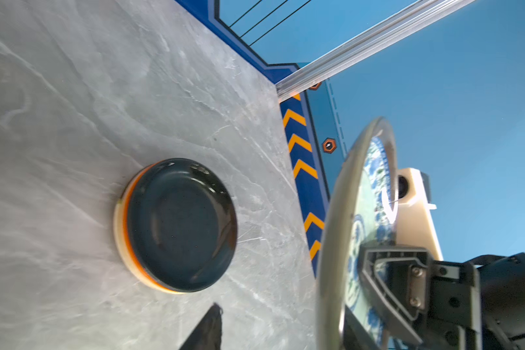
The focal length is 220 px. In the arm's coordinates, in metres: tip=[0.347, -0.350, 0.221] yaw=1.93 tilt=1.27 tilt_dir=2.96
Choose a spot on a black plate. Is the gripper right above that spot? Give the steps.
Black plate: at (181, 208)
Going straight down, the gripper lands at: (68, 321)
Error right in the image ≈ 0.059 m
Error up in the image ≈ 0.112 m
Image right, in the arm's axes = (cos(yaw), sin(yaw)) = (cos(1.93), sin(1.93)) = (-0.352, 0.936)
Image up, in the arm's axes = (-sin(yaw), cos(yaw)) = (-0.936, -0.352)
Move = error right · image right + error up · image up = 0.059 · (-0.352, 0.936) + 0.112 · (-0.936, -0.352) = (-0.126, 0.016) m
Goal = tip + move = (0.347, -0.350) + (-0.126, 0.016) = (0.221, -0.334) m
Distance to move = √((-0.126)² + 0.016²) = 0.127 m
Lined up (within 0.02 m)? 0.127 ≥ 0.02, so no
